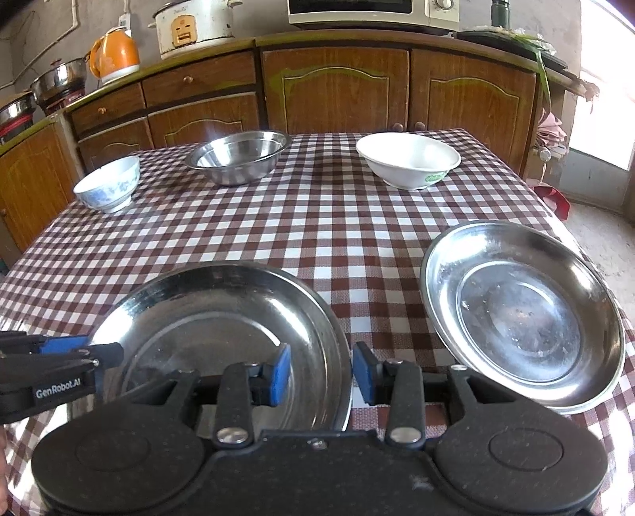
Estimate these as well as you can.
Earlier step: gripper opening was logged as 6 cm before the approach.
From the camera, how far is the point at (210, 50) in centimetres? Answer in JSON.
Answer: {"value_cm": 57.0}
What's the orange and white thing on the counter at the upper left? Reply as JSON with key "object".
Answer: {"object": "kettle"}
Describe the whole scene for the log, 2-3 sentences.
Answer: A black gripper with blue-tipped fingers is over a table with a brown and white checkered cloth. Shiny metal dishes and white bowls sit on the cloth. Behind it are wooden cabinets with cookware and appliances on the counter.
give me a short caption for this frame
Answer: Gripper over a checkered kitchen table
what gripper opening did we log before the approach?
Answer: The logged gripper opening was 6 cm.
